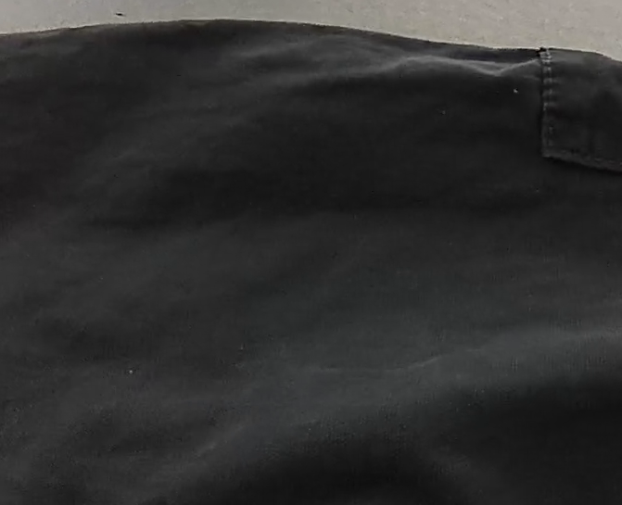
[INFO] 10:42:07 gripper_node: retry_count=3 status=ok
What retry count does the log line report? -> The log line reports a retry count of 3.
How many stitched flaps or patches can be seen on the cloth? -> Just one
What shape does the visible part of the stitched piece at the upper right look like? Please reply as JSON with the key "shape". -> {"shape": "rectangular"}
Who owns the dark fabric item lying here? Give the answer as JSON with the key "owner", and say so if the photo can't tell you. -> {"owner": "can't tell from the photo"}
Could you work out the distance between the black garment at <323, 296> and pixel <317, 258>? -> Around 1.3 centimeters
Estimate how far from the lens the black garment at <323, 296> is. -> Around 18.4 centimeters
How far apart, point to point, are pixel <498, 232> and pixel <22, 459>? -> Around 14.3 centimeters
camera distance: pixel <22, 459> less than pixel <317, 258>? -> Yes
